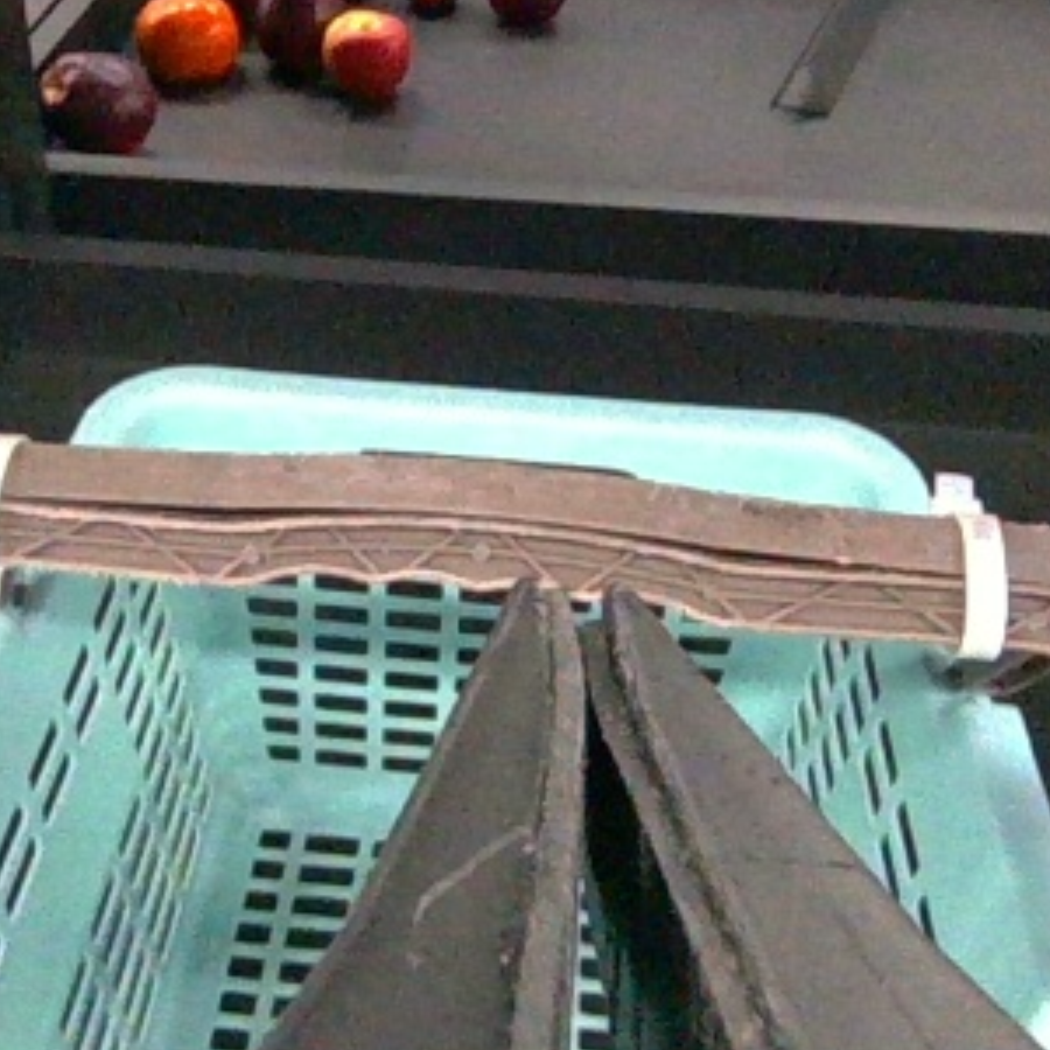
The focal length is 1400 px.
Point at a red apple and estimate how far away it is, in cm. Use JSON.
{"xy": [369, 47], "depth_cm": 115.3}
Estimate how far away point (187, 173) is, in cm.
91.3
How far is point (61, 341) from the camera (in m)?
0.838
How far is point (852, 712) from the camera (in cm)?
45.1
